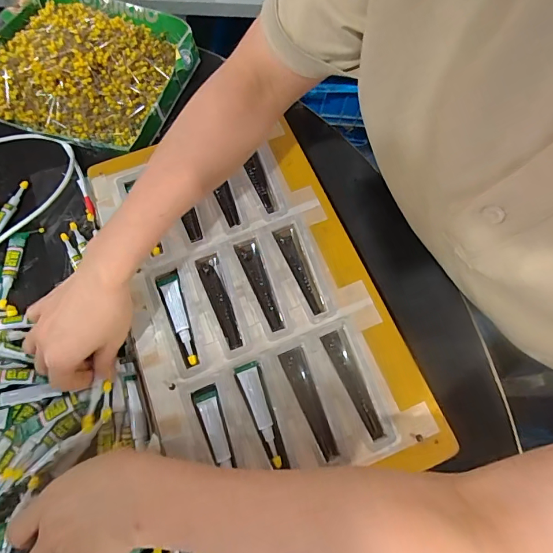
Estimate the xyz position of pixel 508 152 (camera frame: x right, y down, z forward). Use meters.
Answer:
(0.121, -0.066, 0.213)

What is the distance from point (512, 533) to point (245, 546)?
14.1 centimetres

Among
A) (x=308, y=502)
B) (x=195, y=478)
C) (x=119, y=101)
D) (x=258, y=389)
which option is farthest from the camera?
(x=119, y=101)

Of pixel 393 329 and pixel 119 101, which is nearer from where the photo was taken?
pixel 393 329

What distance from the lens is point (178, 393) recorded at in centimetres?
36.6

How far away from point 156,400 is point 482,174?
1.001ft

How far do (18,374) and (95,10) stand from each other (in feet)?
1.503

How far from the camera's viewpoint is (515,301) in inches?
10.13

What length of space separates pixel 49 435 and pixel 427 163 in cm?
39.3

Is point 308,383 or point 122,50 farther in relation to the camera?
point 122,50

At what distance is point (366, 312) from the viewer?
39.0 cm

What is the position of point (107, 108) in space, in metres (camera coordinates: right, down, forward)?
(-0.209, -0.208, 0.466)

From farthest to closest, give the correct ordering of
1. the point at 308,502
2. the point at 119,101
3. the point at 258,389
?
the point at 119,101 > the point at 258,389 > the point at 308,502

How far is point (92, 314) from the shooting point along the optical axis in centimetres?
31.1

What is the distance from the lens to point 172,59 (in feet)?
1.644

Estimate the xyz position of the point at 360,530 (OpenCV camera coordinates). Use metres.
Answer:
(0.043, 0.130, 0.234)

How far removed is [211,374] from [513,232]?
26.1cm

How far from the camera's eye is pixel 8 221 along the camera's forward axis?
433 mm

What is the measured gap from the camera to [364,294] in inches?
15.59

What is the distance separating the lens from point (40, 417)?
1.198 feet

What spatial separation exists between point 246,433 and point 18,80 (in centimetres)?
48.2

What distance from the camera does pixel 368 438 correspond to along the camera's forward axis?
1.192 ft
